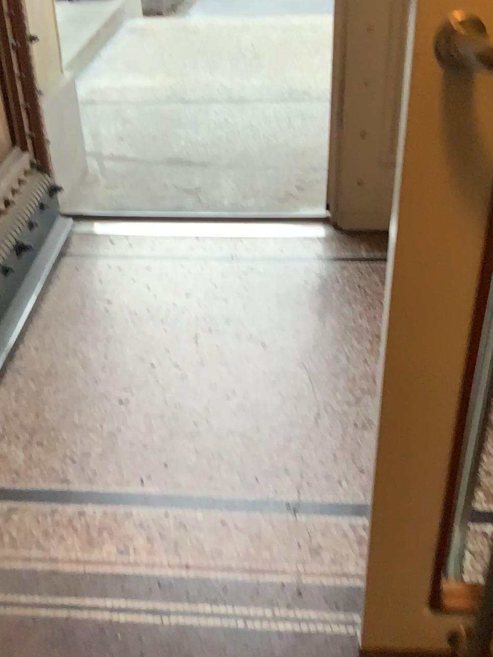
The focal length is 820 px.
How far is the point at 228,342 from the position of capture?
264 cm

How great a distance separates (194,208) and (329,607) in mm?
2199

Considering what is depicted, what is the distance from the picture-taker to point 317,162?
4.00 m

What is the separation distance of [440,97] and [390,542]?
662 millimetres

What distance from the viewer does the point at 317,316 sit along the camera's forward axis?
109 inches

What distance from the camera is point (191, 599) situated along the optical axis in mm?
1769

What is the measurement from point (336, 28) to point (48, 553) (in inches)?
89.8

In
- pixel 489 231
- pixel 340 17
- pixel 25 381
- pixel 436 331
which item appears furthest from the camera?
pixel 340 17

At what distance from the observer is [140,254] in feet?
10.5

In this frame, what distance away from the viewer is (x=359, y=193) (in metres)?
3.33

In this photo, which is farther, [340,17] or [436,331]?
[340,17]

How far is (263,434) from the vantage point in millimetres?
2242

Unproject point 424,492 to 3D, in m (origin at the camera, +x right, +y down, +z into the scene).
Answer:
(0.25, 0.23, 1.14)

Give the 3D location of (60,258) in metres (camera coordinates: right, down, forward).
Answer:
(-0.73, -0.27, 3.20)

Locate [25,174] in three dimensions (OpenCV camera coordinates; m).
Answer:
(-0.81, -0.56, 3.00)

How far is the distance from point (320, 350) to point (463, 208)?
66.0 inches

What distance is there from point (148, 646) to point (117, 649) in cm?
6

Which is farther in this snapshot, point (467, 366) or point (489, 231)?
point (467, 366)

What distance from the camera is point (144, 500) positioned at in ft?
6.68

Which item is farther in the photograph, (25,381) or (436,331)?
(25,381)

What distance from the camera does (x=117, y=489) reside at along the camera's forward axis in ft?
6.80

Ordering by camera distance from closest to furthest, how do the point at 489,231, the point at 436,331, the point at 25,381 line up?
the point at 489,231 → the point at 436,331 → the point at 25,381

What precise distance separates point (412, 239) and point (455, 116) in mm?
141
